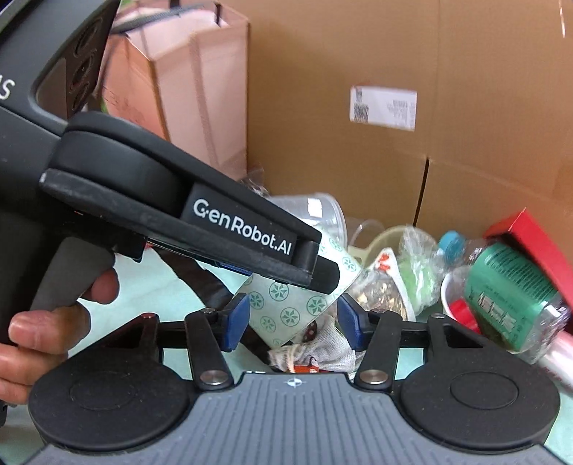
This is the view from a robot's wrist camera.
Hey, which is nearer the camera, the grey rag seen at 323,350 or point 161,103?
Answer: the grey rag seen at 323,350
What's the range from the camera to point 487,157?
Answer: 20.4 cm
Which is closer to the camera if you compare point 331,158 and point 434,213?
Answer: point 434,213
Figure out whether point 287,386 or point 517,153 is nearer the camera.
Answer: point 287,386
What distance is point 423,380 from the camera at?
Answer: 5.1 cm
